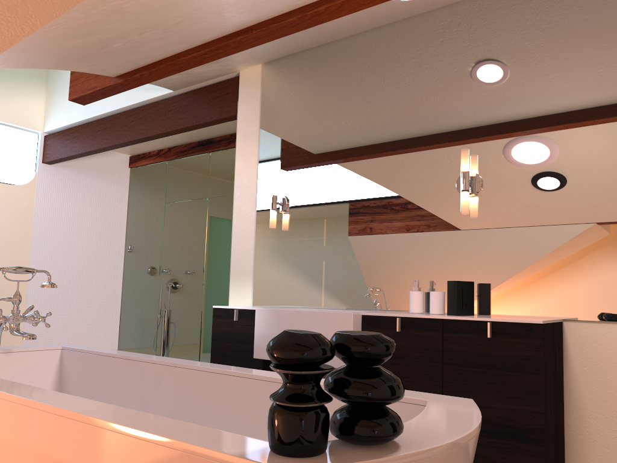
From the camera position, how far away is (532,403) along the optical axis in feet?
6.91

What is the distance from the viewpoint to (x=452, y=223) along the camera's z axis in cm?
274

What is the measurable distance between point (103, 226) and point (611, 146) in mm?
5123

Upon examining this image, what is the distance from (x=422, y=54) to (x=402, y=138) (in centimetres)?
48

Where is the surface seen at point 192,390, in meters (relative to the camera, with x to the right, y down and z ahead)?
(-0.43, 0.51, 1.97)

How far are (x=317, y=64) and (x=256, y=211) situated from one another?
1031mm

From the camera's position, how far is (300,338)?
91 cm

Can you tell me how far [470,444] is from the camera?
1.11m

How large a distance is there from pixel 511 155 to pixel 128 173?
15.8 ft

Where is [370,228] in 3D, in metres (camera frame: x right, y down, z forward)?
(0.35, -0.14, 3.03)

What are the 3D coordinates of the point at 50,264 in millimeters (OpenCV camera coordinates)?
(-2642, 117, 5464)

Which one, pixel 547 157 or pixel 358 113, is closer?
pixel 547 157

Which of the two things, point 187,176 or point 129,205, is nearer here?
point 187,176

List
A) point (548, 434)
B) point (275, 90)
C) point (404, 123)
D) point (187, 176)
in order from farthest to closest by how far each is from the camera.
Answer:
point (187, 176) → point (275, 90) → point (404, 123) → point (548, 434)

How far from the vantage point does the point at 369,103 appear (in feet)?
10.3

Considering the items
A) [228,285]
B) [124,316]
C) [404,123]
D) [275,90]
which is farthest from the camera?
[124,316]

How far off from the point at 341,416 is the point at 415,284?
5.93 feet

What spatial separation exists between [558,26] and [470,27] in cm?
45

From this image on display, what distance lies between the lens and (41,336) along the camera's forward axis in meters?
5.38

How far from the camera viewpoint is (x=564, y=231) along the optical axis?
2420 millimetres

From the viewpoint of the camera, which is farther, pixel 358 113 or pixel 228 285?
pixel 228 285

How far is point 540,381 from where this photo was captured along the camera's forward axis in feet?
6.87

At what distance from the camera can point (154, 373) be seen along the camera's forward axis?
6.93 feet
